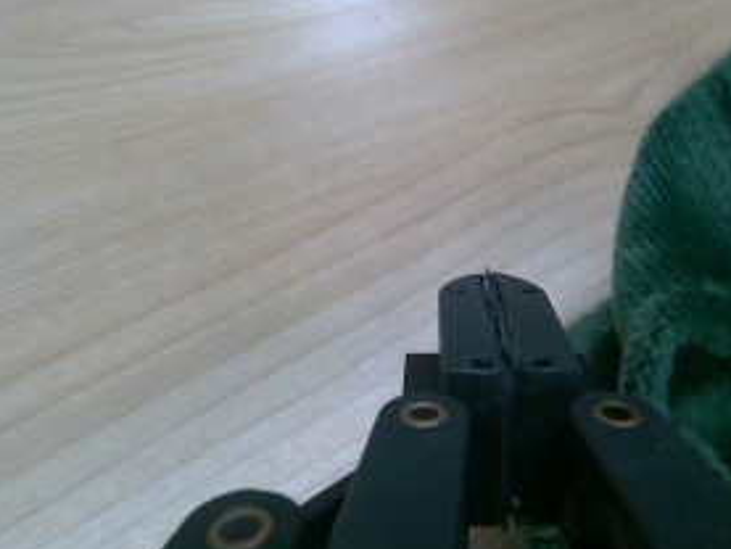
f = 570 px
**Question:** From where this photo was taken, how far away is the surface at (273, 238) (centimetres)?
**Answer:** 16.7

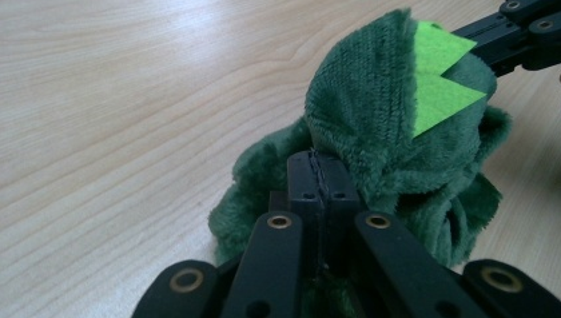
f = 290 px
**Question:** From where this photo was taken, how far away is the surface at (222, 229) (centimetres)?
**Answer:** 10.5

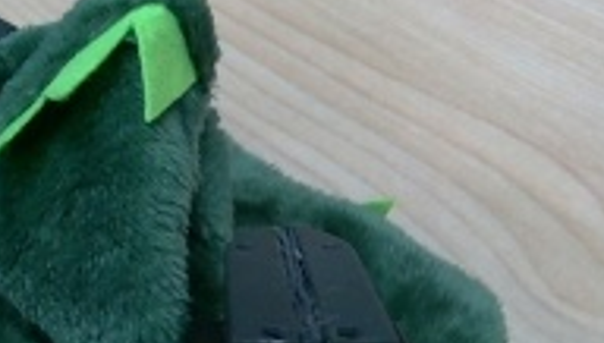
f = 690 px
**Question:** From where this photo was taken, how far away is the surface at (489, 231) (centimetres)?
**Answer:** 19.3

